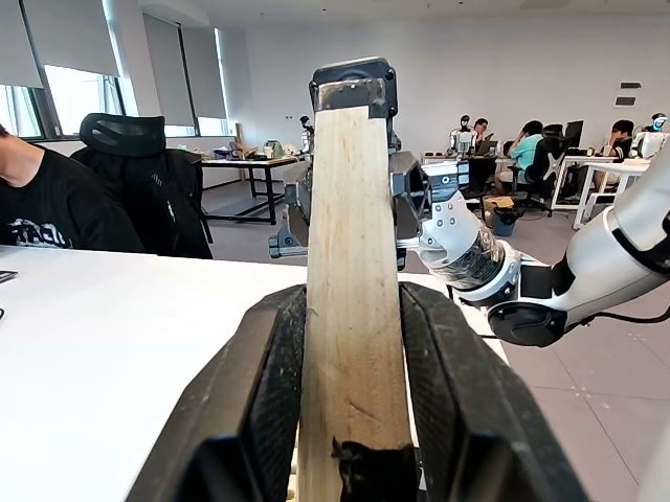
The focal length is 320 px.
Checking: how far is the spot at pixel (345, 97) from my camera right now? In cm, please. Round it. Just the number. 15
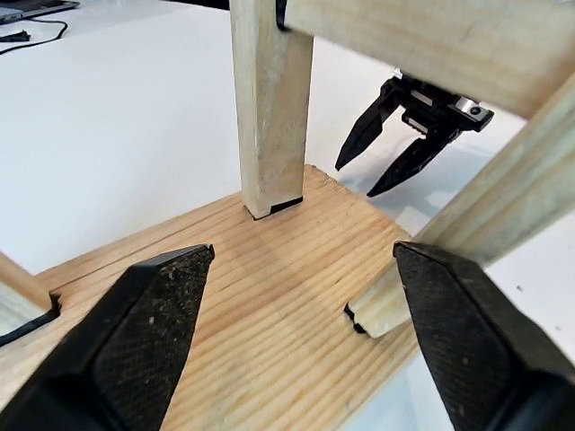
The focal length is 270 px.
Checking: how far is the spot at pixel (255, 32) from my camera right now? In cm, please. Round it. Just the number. 12
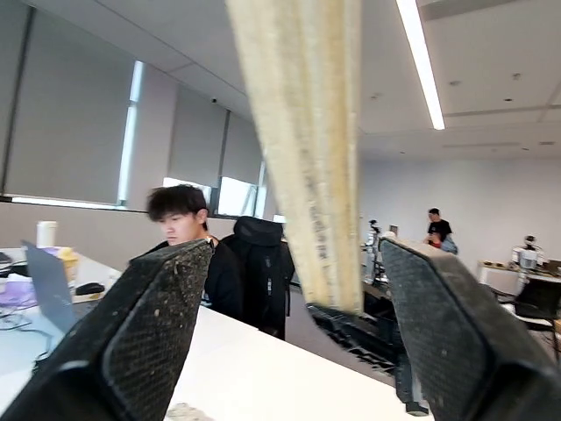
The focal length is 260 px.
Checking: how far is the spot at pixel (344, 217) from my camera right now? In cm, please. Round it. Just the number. 13
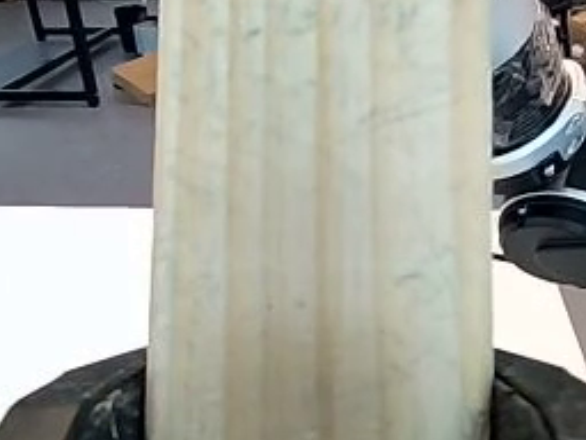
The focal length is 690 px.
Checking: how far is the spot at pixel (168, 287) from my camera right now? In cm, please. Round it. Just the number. 8
